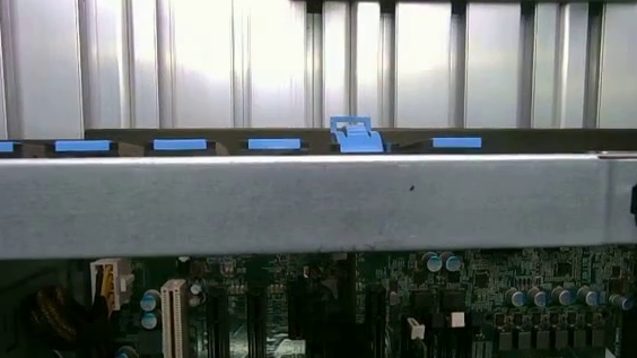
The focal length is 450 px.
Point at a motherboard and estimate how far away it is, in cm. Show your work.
Position in the image: (524, 320)
Endpoints: (113, 335), (620, 335)
Span in the image = 620 − 113 = 507 px
Actual span ≈ 27.5 cm
Distance = focal length × actual span / span in the image = 450 × 27.5 / 507 = 24.4 cm
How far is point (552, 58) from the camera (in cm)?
24.9
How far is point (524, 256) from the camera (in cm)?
23.8
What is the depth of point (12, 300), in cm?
15.9
